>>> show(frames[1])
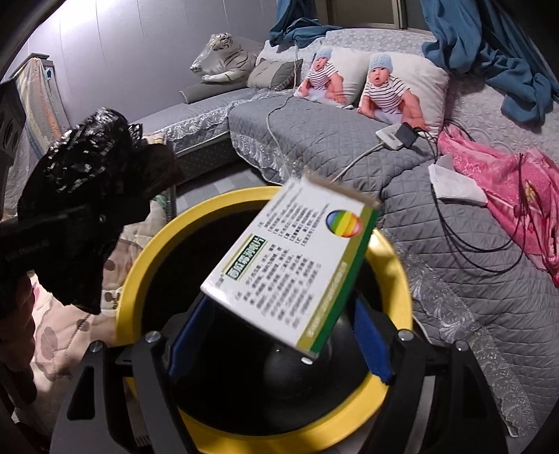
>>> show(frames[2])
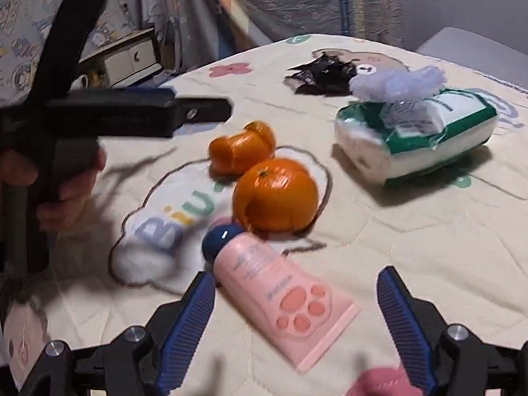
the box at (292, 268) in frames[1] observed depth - 10.3 centimetres.
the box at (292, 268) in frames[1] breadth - 6.4 centimetres.
